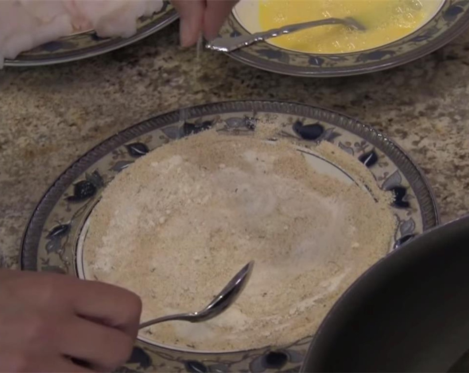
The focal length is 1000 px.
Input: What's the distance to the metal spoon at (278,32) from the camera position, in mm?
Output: ~885 mm.
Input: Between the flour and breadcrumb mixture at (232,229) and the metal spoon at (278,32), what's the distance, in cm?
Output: ~22.5 cm.
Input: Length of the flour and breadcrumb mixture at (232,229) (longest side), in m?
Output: ~0.226 m.
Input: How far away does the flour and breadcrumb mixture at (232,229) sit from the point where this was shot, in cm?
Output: ~74.1 cm.
